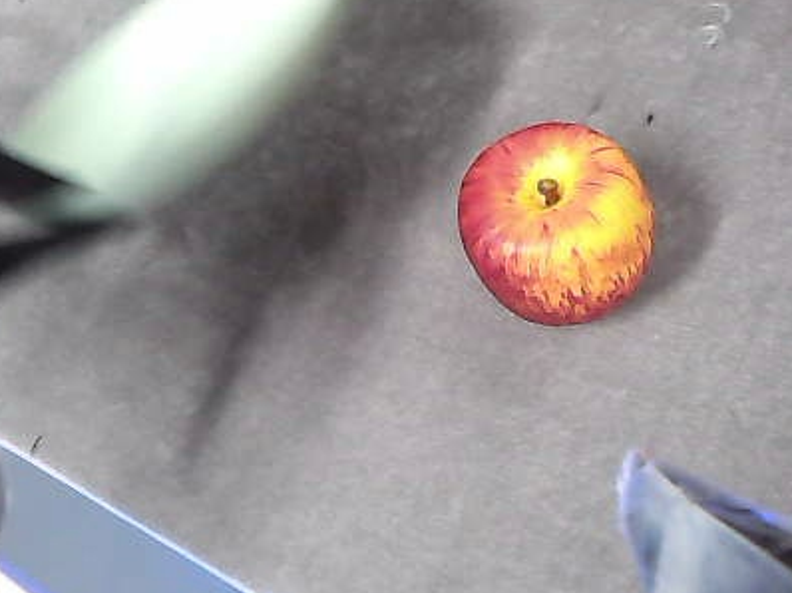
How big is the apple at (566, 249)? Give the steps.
Real span ≈ 7.5 cm
Endpoints: (522, 129), (592, 318)
Span in pixels = √((592 - 522)² + (318 - 129)²) = 202 px
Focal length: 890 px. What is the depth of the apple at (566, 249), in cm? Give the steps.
Depth = focal length × real span / span in pixels = 890 × 7.5 / 202 = 33.0 cm
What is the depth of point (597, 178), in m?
0.315
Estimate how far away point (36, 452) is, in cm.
45.2
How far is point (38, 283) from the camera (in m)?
0.500
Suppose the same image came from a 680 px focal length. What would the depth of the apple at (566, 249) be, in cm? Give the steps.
Depth = focal length × real span / span in pixels = 680 × 7.5 / 202 = 25.2 cm
